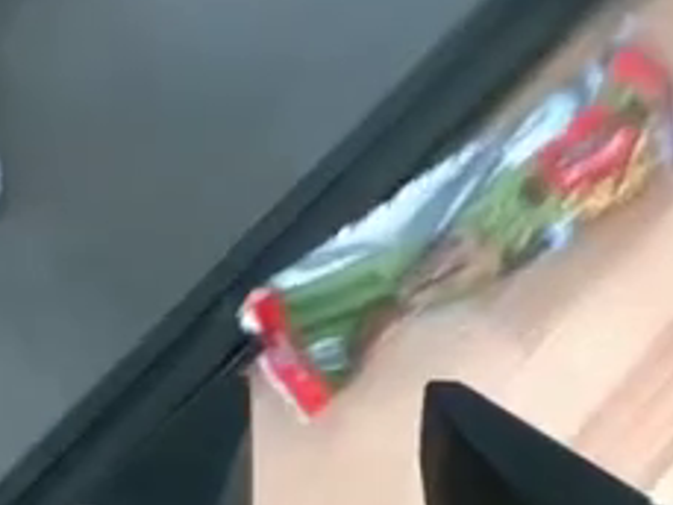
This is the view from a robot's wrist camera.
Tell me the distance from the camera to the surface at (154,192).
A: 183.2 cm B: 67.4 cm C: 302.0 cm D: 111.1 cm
D
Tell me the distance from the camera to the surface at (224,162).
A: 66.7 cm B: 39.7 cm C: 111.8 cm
C
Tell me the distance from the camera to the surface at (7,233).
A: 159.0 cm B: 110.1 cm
B
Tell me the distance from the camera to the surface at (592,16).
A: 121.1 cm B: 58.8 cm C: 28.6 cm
C
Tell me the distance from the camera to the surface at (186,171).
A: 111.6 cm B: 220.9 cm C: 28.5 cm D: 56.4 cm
A
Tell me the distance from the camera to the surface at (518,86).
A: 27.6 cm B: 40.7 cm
A
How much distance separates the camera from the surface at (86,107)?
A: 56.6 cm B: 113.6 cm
B
